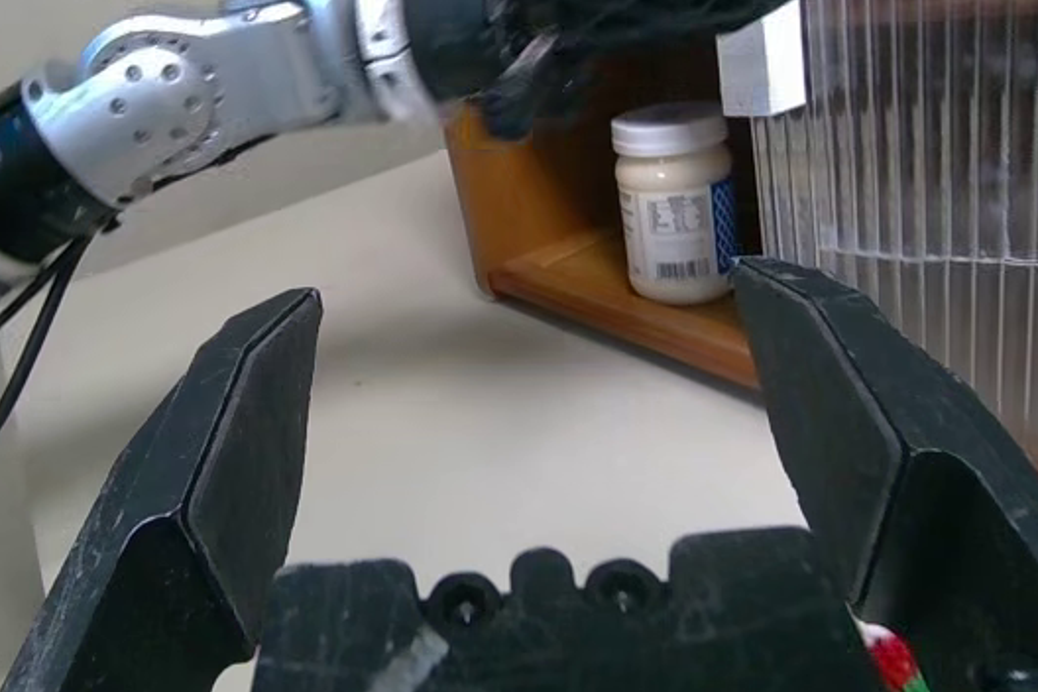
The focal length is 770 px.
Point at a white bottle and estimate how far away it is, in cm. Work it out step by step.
Pixel: (677, 160)
Opposite edges: (668, 105), (685, 303)
Span in the image = sqrt((685 - 668)^2 + (303 - 105)^2) = 199 px
Actual span ≈ 10.1 cm
Depth = focal length * actual span / span in the image = 770 * 10.1 / 199 = 39.1 cm
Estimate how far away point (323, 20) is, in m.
0.249
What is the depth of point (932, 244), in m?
0.258
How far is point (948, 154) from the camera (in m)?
0.246
